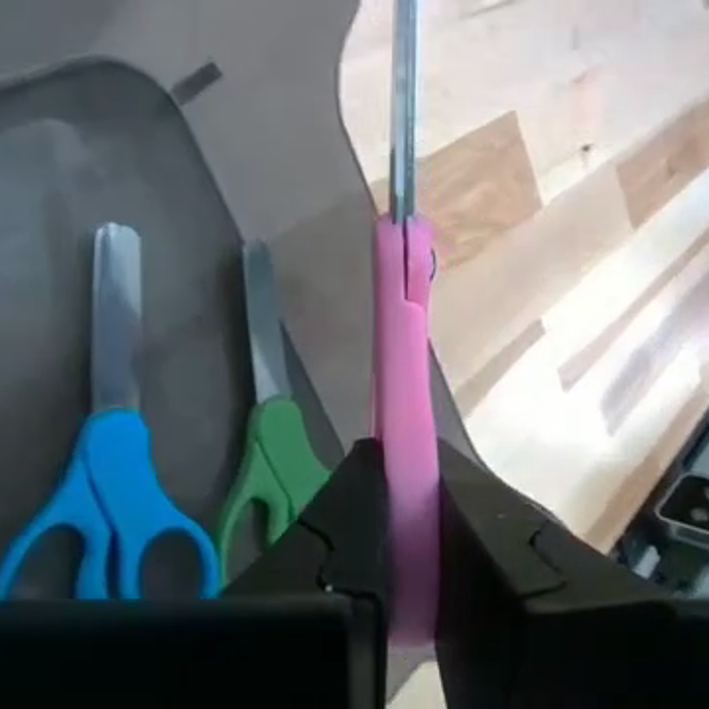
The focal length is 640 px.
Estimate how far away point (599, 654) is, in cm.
4.3
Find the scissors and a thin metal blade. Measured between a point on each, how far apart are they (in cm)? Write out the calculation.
Scissors: at (111, 503), depth ≈ 16.7 cm
Thin metal blade: at (115, 272), depth ≈ 17.0 cm
Gap across the image ≈ 6.1 cm
Depth gap = 17.0 − 16.7 = 0.3 cm
Total distance = √(gap across the image² + depth gap²) = √(6.1² + 0.3²) = 6.1 cm
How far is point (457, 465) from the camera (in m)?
0.093
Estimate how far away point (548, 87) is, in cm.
30.2
